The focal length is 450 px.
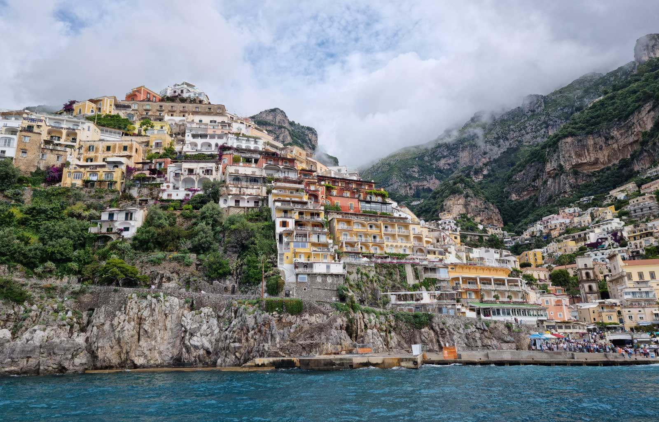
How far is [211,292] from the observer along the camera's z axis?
45594 mm

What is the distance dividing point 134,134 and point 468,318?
61.6m

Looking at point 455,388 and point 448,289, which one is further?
point 448,289

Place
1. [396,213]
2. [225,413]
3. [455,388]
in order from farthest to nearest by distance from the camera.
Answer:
[396,213], [455,388], [225,413]

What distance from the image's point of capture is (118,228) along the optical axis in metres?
52.3

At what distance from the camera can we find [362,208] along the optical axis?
65875 mm

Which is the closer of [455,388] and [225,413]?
[225,413]

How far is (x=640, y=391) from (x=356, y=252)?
1265 inches

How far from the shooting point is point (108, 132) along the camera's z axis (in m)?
74.1

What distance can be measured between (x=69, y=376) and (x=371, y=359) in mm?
24240

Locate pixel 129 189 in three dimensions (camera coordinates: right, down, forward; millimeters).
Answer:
(-27660, -2997, 62125)

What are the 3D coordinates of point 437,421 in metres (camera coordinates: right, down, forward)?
(5.04, 9.83, 20.91)

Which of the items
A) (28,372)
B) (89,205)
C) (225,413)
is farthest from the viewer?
(89,205)

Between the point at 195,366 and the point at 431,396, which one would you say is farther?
the point at 195,366

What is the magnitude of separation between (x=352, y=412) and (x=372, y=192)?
5111 cm

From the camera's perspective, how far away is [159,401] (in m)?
25.4

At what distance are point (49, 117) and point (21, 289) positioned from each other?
138ft

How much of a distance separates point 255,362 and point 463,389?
57.3 feet

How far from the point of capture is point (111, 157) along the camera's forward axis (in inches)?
2569

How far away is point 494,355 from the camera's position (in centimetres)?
4191

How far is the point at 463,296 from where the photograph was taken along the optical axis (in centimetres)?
5775

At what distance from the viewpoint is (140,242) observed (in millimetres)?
50438

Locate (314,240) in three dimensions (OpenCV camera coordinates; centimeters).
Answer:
(-169, 345, 5181)
